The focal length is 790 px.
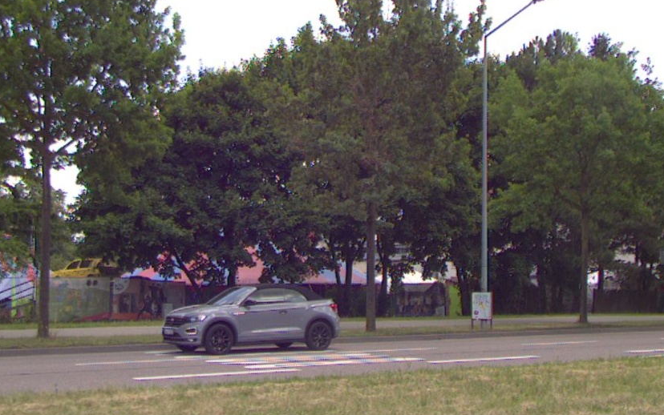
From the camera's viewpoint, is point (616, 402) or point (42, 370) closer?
point (616, 402)

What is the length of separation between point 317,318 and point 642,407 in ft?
38.1

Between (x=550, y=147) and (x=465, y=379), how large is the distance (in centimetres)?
1953

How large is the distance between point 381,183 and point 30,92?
10.1 meters

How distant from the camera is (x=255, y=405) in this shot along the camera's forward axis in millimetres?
7185

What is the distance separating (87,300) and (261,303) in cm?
1727

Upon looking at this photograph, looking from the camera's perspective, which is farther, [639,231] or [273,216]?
[639,231]

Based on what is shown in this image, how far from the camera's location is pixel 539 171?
90.9 ft

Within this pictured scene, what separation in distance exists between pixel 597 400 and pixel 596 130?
21.2m

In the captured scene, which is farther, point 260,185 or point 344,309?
point 260,185

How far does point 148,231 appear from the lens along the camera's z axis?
30427 mm

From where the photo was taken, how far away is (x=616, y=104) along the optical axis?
90.1 feet

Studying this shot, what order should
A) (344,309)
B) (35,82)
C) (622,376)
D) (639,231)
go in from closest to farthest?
1. (622,376)
2. (35,82)
3. (344,309)
4. (639,231)

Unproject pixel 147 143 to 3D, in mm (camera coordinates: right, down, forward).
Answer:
(-4618, -1542, 19439)

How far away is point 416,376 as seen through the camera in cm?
960

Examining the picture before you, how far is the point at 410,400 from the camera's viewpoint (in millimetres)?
7804

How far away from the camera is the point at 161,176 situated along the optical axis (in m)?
32.2

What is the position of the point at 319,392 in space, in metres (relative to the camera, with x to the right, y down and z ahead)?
(-0.14, 1.85, 8.13)

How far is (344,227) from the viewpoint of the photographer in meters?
35.7

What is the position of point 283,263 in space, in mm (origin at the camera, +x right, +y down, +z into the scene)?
(-2031, 2197, 32360)

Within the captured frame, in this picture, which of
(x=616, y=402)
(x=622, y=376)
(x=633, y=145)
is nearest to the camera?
(x=616, y=402)

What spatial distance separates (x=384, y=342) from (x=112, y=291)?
1797 cm

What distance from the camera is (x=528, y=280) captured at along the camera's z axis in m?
46.8
